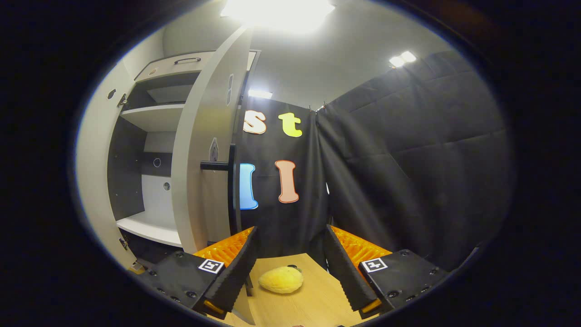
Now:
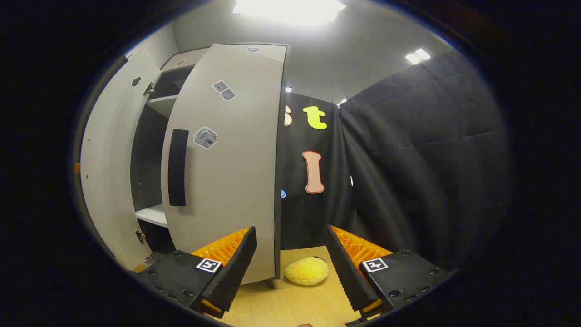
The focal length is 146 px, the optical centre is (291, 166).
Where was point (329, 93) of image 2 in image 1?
[308, 99]
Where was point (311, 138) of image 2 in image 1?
[285, 146]
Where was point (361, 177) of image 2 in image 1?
[337, 185]
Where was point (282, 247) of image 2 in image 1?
[258, 255]
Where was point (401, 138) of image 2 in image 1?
[378, 146]
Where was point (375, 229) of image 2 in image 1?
hidden
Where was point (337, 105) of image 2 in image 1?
[315, 111]
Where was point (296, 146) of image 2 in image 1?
[269, 154]
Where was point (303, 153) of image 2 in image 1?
[276, 162]
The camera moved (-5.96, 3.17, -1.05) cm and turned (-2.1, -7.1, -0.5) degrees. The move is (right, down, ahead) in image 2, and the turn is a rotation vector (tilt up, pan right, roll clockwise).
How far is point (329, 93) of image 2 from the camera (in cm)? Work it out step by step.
Same point in image 1: (308, 99)
Lens distortion: too large to triangulate
Depth by eye ≈ 118.1 cm
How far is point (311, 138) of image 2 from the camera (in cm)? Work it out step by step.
Same point in image 1: (285, 146)
Lens distortion: small
Without the rotation = (285, 146) rotated by (2.1, 7.1, 0.5) degrees = (303, 140)
Parallax in x = 303 − 311 = -8 px, too small to triangulate
Depth by eye ≈ 101.8 cm
